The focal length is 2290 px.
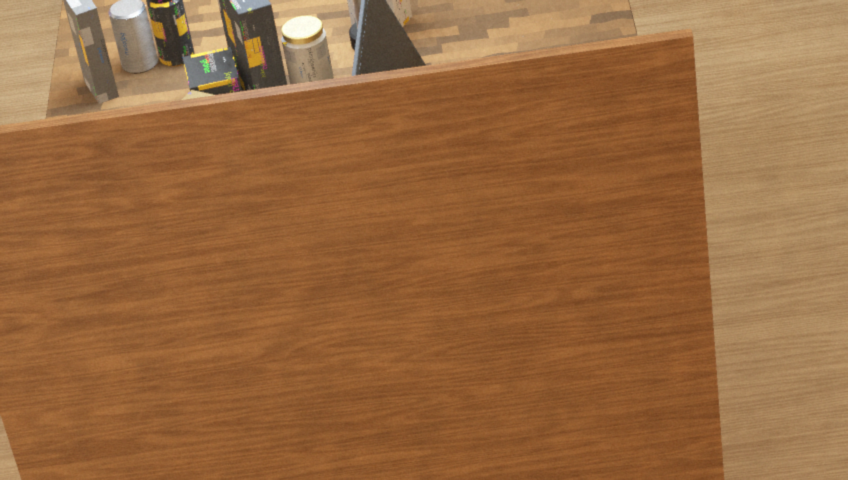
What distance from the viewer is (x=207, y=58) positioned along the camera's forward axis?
396.2cm

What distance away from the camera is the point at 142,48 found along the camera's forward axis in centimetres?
406.9

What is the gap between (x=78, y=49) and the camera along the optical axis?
403.3 centimetres

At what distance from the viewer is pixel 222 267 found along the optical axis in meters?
3.271

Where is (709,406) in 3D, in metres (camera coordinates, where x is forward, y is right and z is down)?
(3.479, 0.434, 0.253)

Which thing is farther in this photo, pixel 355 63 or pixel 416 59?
pixel 416 59

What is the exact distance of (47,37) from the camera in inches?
219.62

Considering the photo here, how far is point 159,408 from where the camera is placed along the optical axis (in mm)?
3422

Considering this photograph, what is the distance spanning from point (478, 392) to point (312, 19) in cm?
82.5

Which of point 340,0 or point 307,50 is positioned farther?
point 340,0

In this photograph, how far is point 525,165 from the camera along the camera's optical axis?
3.193m

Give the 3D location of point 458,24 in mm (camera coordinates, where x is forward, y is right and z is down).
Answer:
(4092, 62, -385)

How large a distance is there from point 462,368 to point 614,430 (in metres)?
0.270

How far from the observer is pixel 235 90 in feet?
12.841

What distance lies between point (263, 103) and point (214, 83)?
805 mm

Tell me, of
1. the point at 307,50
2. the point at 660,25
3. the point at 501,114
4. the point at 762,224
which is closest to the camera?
the point at 501,114

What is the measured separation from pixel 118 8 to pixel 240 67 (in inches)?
10.27

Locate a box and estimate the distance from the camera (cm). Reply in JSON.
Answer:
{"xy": [91, 49], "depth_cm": 397.3}
